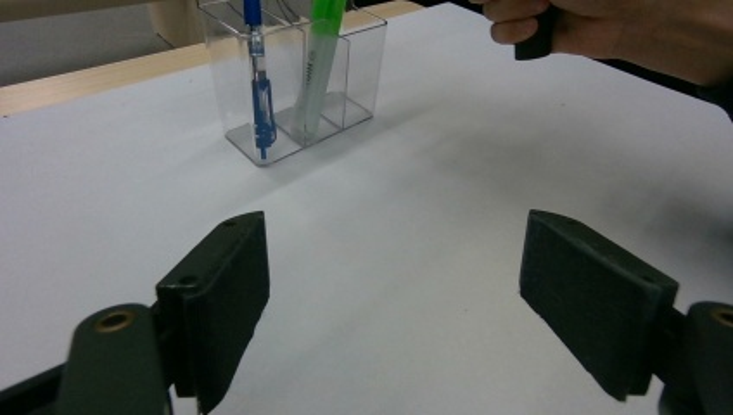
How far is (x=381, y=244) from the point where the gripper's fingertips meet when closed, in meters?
0.136

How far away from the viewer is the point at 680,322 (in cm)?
6.5

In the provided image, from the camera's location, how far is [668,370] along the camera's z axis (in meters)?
0.065

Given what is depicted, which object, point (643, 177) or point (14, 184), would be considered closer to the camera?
point (14, 184)

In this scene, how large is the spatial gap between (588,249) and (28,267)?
0.273 metres

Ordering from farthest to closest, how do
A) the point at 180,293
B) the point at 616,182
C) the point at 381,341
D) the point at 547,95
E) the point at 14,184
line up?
the point at 547,95, the point at 616,182, the point at 14,184, the point at 381,341, the point at 180,293

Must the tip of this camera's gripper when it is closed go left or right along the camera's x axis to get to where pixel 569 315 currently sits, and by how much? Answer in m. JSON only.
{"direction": "right", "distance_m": 0.036}

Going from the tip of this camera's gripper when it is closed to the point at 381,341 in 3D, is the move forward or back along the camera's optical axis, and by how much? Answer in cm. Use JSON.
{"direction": "forward", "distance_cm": 8.8}

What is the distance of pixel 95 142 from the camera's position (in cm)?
29.2

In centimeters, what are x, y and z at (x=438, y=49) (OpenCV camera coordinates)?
(9.3, -20.6, 48.5)

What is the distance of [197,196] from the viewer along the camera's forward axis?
0.862 feet

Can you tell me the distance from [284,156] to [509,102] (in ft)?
0.830

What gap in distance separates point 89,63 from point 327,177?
1.995 metres

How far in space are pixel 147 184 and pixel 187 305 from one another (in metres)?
0.239

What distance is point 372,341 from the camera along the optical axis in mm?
201

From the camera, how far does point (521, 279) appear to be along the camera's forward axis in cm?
10.1

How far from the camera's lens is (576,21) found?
256mm

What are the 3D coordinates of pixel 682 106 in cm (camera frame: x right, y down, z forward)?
(37.4, -12.1, 44.1)

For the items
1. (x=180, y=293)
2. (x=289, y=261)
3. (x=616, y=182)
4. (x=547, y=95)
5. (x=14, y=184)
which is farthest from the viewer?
(x=547, y=95)

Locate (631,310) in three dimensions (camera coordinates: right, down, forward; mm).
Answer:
(49, 19, 68)

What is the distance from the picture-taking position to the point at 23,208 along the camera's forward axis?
239 mm

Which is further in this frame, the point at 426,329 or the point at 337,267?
the point at 337,267

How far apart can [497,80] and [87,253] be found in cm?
42.3

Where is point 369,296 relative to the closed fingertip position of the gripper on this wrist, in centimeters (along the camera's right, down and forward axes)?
(-0.8, 4.4, 10.7)

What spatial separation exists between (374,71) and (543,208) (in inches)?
6.93

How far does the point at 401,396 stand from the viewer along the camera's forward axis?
0.183 metres

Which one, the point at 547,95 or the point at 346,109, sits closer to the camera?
the point at 346,109
